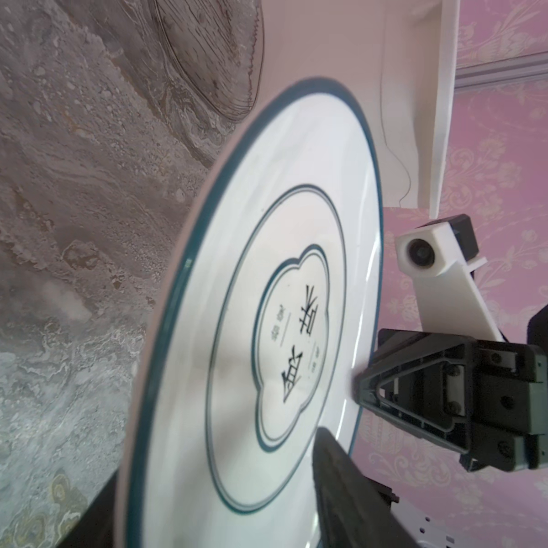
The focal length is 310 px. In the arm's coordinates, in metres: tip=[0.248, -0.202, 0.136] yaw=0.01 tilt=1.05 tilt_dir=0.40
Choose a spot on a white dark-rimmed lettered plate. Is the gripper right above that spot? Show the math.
White dark-rimmed lettered plate: pixel (260, 335)
Going straight down, the gripper lands at: (235, 446)
Gap right in the picture: about 0.005 m
Gap up in the picture: about 0.032 m
Picture right, in the arm's axes = (cos(yaw), sin(yaw)) = (cos(0.01), sin(0.01)) = (1.000, 0.010)
Picture up, in the arm's axes = (-sin(yaw), cos(yaw)) = (-0.010, 1.000)
Move = gap right * picture right + gap up * picture up = 0.005 * (1.000, 0.010) + 0.032 * (-0.010, 1.000) = (0.005, 0.032) m
Goal = tip + move = (0.248, -0.202) + (0.005, 0.032) = (0.253, -0.170) m
Distance to move = sqrt(0.005^2 + 0.032^2) = 0.032 m
Lined up (within 0.02 m)? 0.032 >= 0.02, so no
